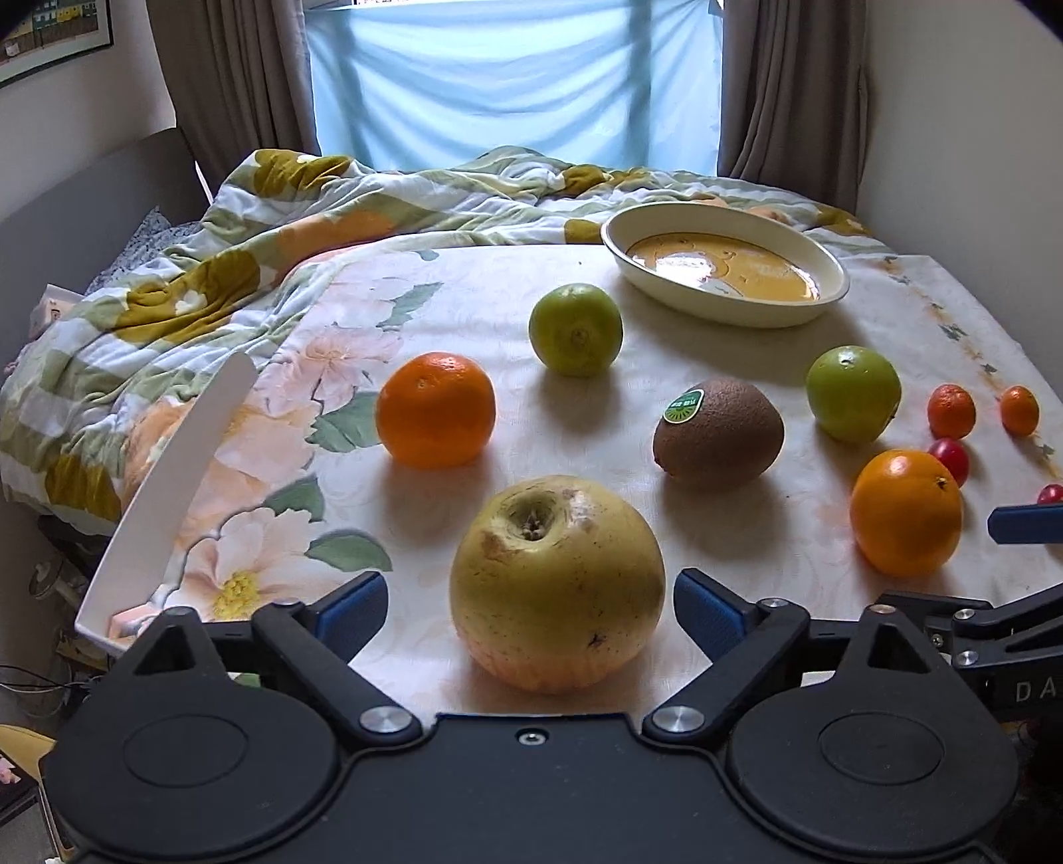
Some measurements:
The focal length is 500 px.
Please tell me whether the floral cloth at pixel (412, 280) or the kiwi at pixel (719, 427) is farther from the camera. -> floral cloth
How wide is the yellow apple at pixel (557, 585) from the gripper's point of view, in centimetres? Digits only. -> 6
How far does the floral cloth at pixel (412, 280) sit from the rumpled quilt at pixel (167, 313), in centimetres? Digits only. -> 68
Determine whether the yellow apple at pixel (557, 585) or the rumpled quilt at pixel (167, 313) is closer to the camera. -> yellow apple
